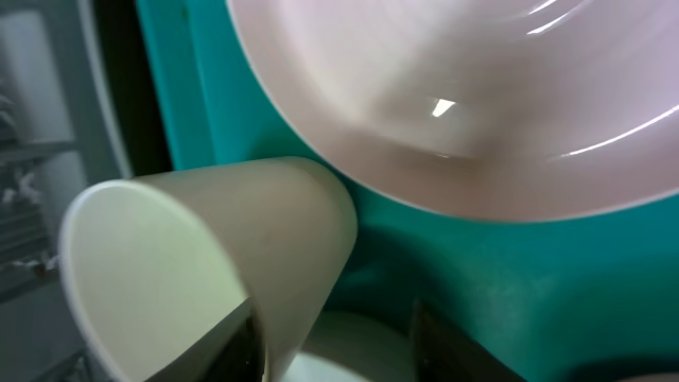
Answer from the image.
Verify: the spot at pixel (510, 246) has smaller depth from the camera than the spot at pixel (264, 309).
no
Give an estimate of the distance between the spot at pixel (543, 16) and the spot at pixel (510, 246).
8.1 centimeters
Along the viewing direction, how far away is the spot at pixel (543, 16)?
10.5 centimeters
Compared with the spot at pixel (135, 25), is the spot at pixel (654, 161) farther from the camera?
no
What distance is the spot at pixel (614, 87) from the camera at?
10.2 centimeters
